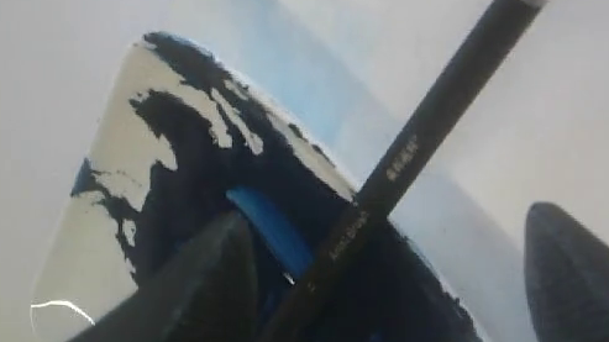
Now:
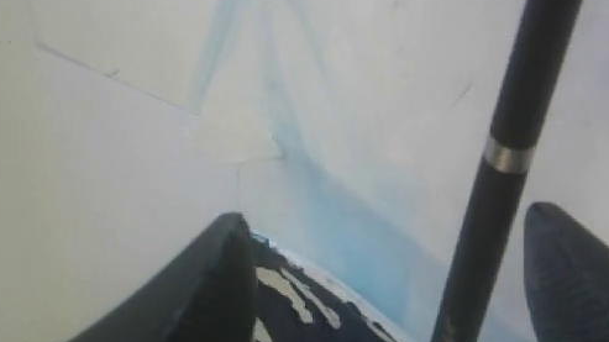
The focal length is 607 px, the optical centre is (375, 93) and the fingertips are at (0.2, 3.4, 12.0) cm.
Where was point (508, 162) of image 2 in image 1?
out of view
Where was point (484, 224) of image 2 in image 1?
[483, 51]
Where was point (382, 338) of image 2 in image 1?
[308, 167]
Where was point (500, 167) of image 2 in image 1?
out of view
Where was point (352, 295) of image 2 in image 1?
[295, 119]
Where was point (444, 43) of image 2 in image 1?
out of view
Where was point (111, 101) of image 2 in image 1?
out of view
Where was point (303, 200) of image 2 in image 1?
[246, 28]
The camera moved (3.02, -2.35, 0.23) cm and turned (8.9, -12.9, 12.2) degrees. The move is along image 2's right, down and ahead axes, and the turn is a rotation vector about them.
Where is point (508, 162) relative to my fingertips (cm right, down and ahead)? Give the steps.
In image 1: out of view, so can't triangulate
Depth ≈ 11.3 cm
Right of the camera = (x - centre x) * depth / focal length = (508 - 375) * 11.3 / 607 = 2.5 cm
Down from the camera = (y - centre y) * depth / focal length = (162 - 93) * 11.3 / 607 = 1.3 cm
Offset = (right, down, depth) - fingertips = (2.5, 1.3, 11.3) - (0.2, 3.4, 12.0) = (2.3, -2.1, -0.7) cm
Between the fingers? no
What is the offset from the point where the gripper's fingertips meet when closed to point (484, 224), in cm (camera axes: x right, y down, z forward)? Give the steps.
In image 1: (483, 51)
Lens distortion: small
Corrected for the turn = (483, 51) rotated by (-8.9, 12.9, -12.2) degrees = (629, 107)
Disparity in x = 629 - 484 = 145 px
Pixels from centre = 629 - 375 = 254 px
Depth = (focal length * move right - pixels from centre * move ahead) / disparity = (607 * 3.02 - 254 * 0.23) / 145 = (1833.14 - 58.42) / 145 = 1774.72 / 145 = 12.2 cm
Right of the camera = (x - centre x) * depth / focal length = (484 - 375) * 12.2 / 607 = 2.2 cm
Down from the camera = (y - centre y) * depth / focal length = (224 - 93) * 12.2 / 607 = 2.6 cm
Offset = (right, down, depth) - fingertips = (2.2, 2.6, 12.2) - (0.2, 3.4, 12.0) = (2.0, -0.8, 0.2) cm
Between the fingers? maybe
